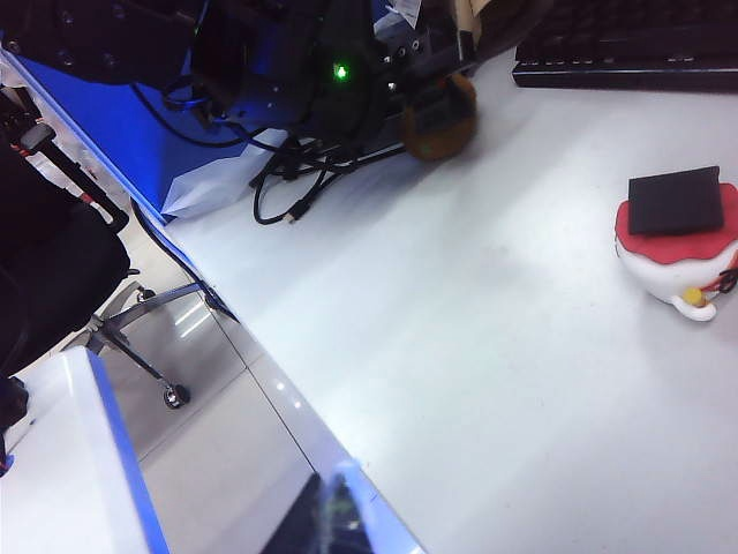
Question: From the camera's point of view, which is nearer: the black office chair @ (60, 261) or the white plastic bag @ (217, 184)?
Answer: The white plastic bag is closer.

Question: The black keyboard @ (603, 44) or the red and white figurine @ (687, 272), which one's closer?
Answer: Should be the red and white figurine.

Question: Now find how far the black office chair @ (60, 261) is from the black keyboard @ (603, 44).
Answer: Roughly 49 inches.

